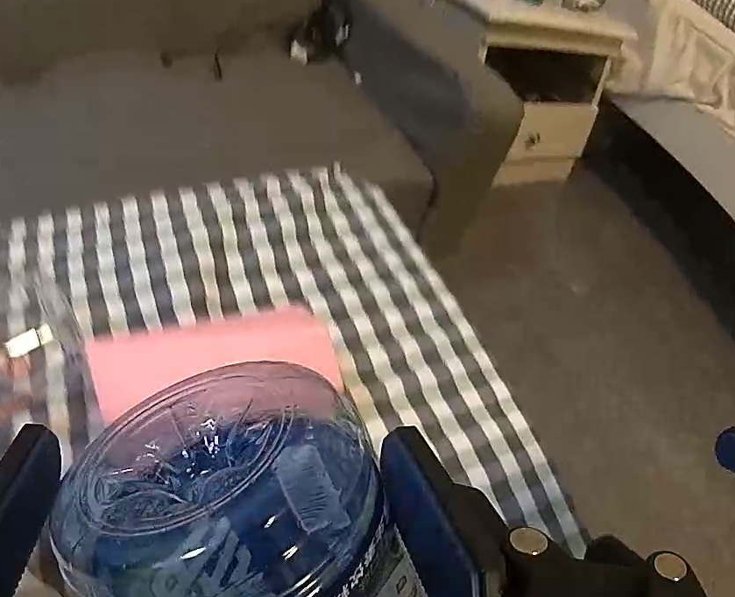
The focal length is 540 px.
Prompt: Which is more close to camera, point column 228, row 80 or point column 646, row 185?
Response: point column 228, row 80

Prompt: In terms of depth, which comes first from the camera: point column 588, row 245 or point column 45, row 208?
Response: point column 45, row 208

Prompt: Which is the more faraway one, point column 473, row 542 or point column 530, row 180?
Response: point column 530, row 180

